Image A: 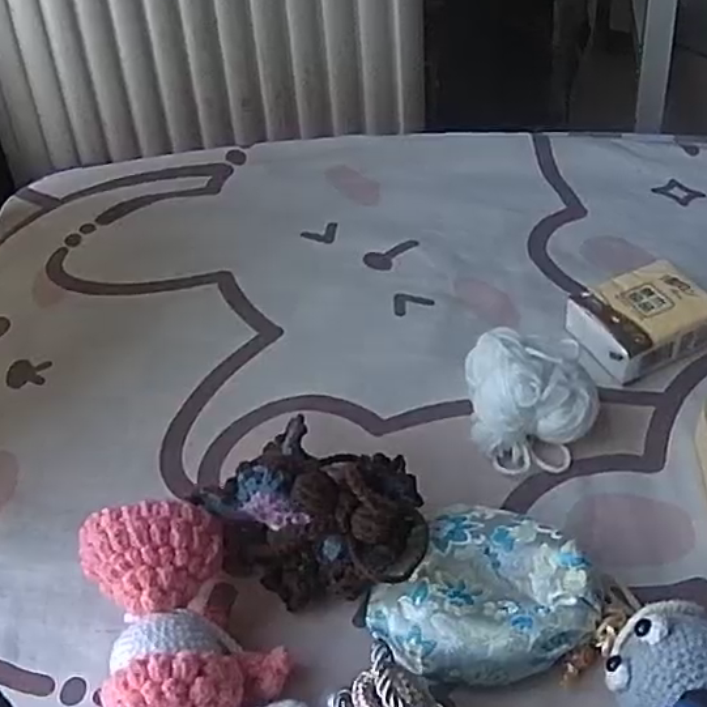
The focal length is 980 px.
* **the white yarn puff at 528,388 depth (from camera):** 45.3 cm
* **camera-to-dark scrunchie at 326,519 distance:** 40.1 cm
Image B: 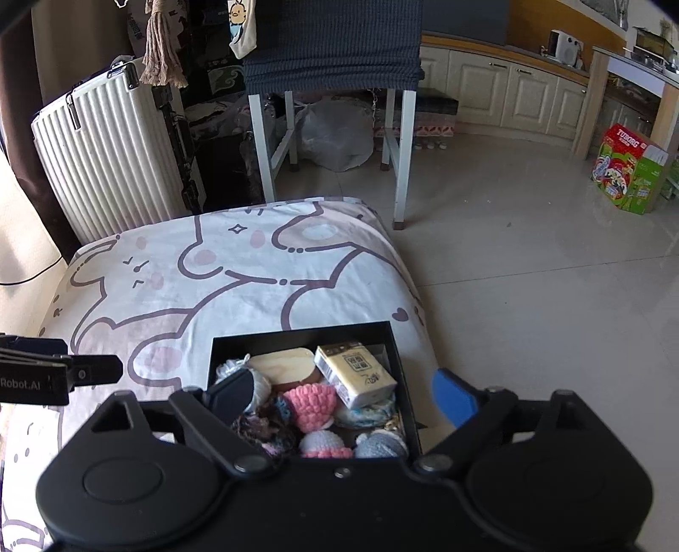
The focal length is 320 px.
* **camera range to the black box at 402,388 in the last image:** 30.4 cm
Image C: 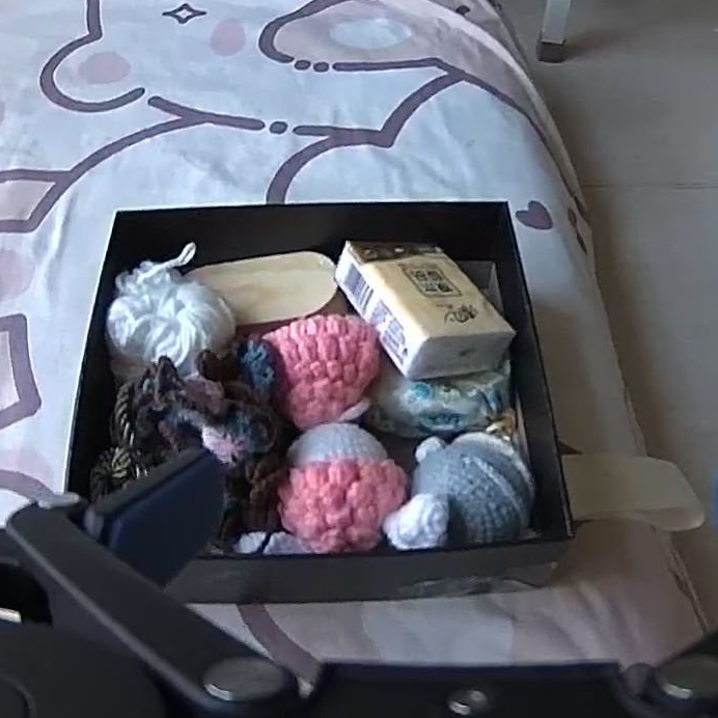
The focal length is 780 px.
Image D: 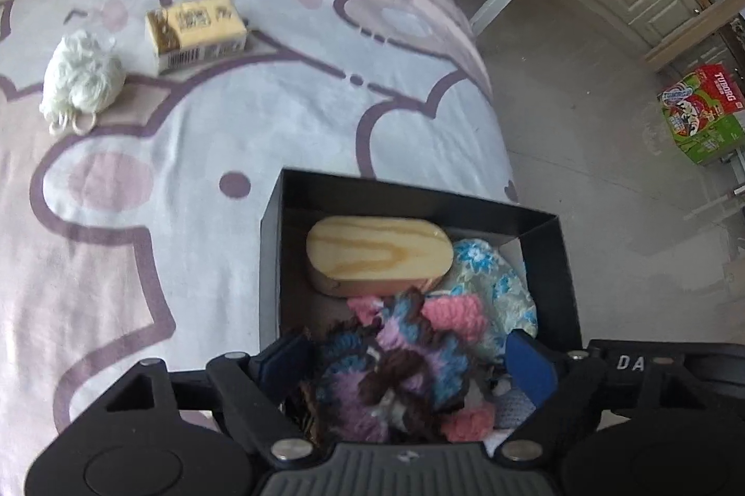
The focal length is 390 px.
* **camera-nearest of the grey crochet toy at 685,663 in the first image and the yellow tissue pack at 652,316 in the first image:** the grey crochet toy
